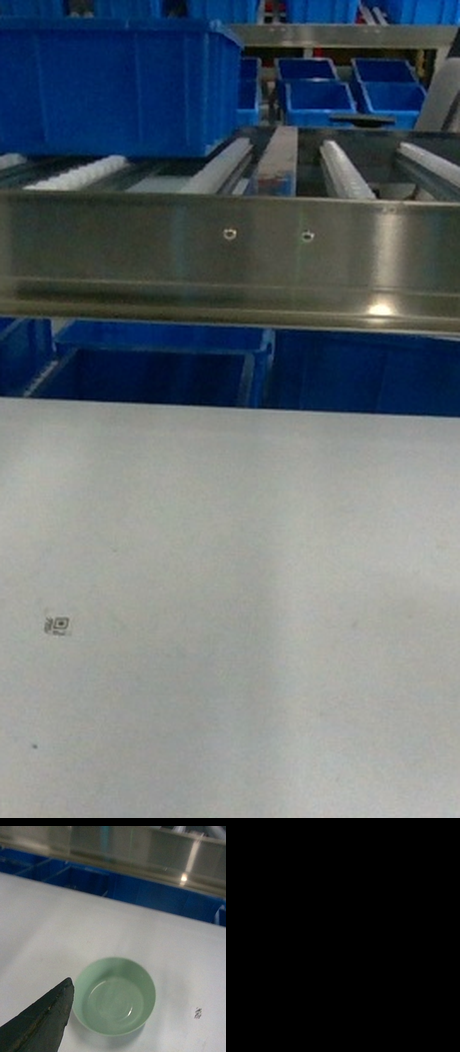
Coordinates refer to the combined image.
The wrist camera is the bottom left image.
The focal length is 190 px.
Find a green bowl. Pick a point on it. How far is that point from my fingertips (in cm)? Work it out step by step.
Where the fingertips would meet: at (151, 985), depth ~ 10.1 cm
Green bowl: at (114, 996), depth ~ 31.8 cm
Ahead = object depth - fingertip depth = 31.8 - 10.1 = 21.7 cm
Right of the fingertips ~ -4.4 cm
Down from the fingertips ~ 6.7 cm
Straight-line distance = sqrt(ahead**2 + right**2 + down**2) = sqrt(21.7**2 + (-4.4)**2 + 6.7**2) = 23.1 cm
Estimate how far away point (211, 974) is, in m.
0.38
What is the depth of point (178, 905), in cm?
72.4
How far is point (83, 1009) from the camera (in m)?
0.28
